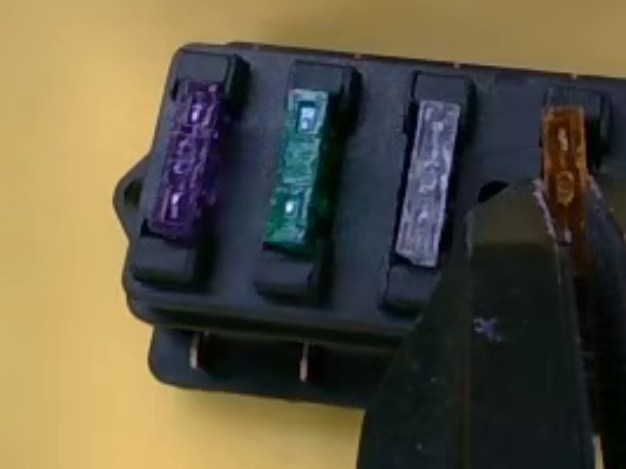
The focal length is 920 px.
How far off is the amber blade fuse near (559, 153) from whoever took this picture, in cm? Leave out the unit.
10.2
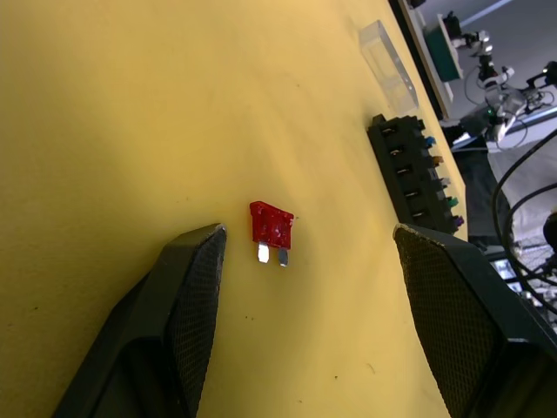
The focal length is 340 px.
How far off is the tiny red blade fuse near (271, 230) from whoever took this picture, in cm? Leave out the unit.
11.5
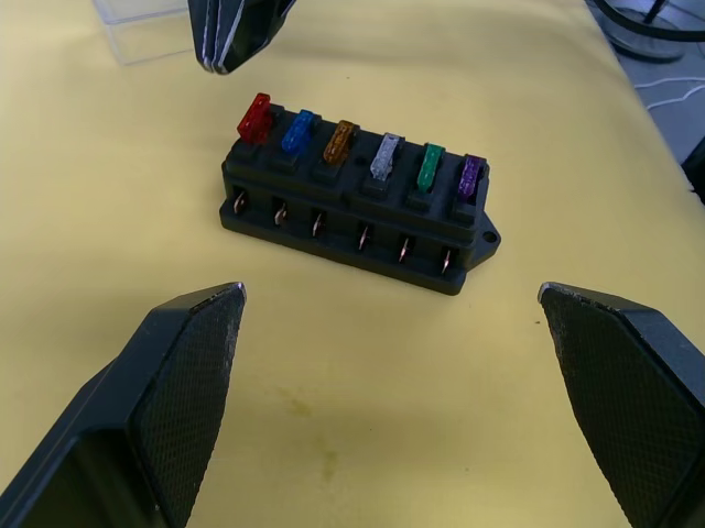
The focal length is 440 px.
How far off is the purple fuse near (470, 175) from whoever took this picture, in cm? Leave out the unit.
14.9
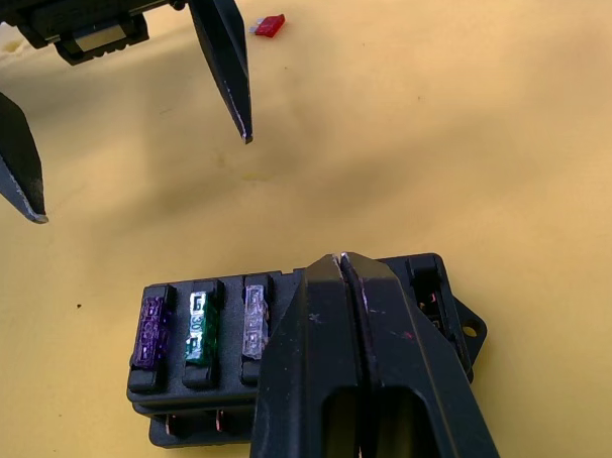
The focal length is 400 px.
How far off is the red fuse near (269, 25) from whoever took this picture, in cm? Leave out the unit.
25.8
